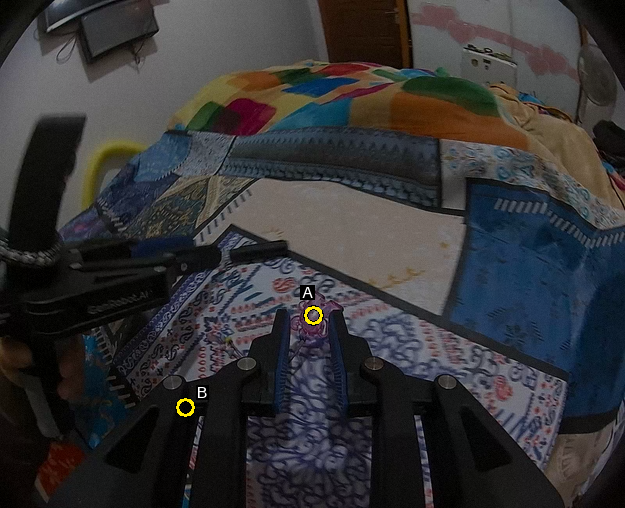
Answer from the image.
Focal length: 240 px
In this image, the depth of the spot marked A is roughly 14.8 cm.
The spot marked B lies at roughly 6.0 cm from the camera.
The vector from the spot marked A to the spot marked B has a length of 9.9 cm.
